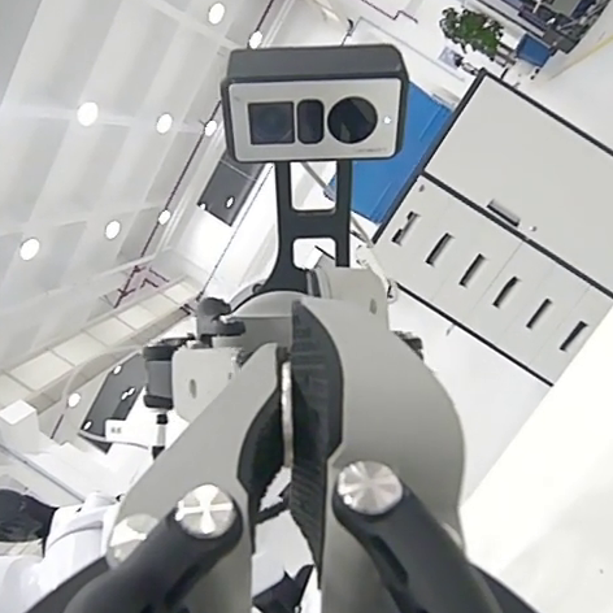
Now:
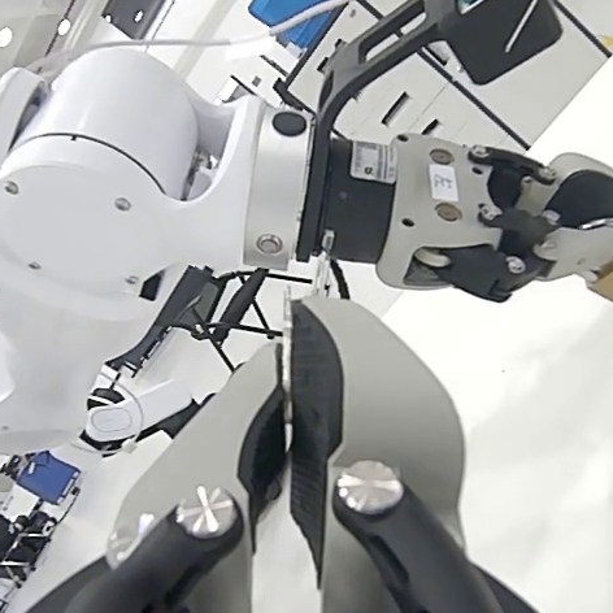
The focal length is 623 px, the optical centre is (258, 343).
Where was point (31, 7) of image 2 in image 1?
[137, 202]
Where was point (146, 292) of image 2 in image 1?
hidden
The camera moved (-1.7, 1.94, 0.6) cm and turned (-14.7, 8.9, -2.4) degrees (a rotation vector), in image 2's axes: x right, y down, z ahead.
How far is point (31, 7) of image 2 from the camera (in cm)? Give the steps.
In image 1: (137, 202)
Lens distortion: too large to triangulate
Depth ≈ 566.8 cm
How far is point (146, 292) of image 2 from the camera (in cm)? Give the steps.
In image 1: hidden, so can't triangulate
Depth ≈ 31.9 cm
